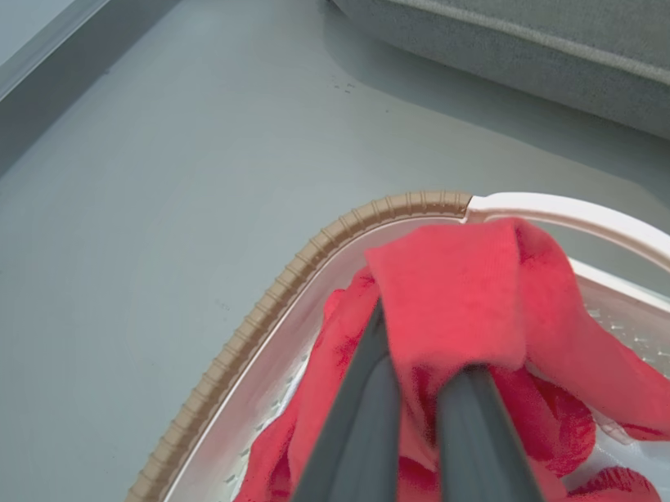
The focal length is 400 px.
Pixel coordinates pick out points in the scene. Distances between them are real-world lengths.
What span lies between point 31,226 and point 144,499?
0.348m

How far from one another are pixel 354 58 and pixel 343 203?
17.6 cm

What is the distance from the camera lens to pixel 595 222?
0.136 meters

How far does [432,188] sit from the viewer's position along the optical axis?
345 millimetres

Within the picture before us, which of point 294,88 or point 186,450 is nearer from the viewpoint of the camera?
point 186,450

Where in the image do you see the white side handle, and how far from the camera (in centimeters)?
(617, 232), 13.3 centimeters

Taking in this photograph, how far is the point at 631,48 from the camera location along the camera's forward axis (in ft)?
0.689

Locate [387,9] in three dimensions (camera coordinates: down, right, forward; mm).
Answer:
(-183, 39, 299)

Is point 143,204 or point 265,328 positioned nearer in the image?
point 265,328

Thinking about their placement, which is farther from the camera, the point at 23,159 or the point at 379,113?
the point at 23,159

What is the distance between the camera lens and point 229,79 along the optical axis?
0.442 meters

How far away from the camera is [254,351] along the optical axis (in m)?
0.174

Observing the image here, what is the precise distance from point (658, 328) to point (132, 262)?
0.384 m

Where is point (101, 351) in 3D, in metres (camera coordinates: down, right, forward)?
(0.080, -0.183, 0.345)

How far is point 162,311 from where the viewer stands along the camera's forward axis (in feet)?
1.143

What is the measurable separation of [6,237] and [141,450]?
0.247 meters

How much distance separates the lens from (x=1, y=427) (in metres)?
0.336

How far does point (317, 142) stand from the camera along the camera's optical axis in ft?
1.272
